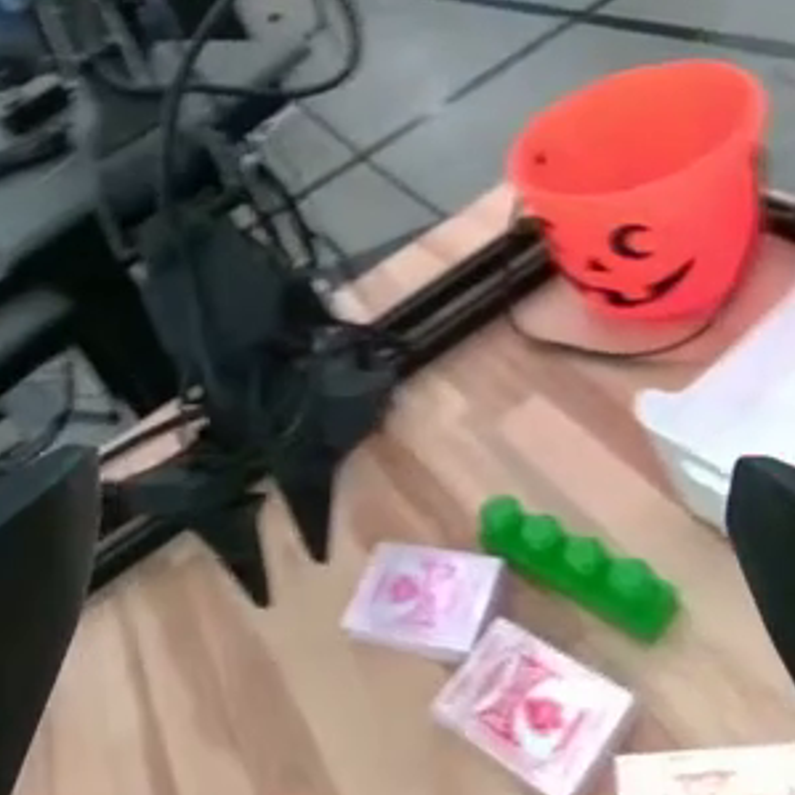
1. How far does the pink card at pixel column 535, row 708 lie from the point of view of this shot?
45.6 cm.
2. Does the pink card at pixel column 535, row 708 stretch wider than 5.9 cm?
Yes.
